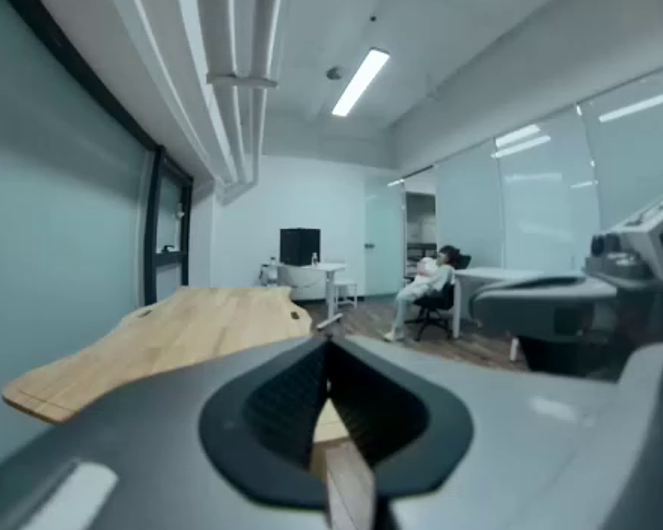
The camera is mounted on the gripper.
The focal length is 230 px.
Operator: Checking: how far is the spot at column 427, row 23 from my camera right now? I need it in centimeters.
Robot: 162.7
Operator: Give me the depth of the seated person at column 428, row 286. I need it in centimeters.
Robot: 231.4
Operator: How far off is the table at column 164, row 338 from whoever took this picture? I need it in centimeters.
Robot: 66.8
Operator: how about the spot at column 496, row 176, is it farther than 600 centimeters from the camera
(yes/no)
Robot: no
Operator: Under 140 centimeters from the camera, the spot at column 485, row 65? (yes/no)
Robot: no
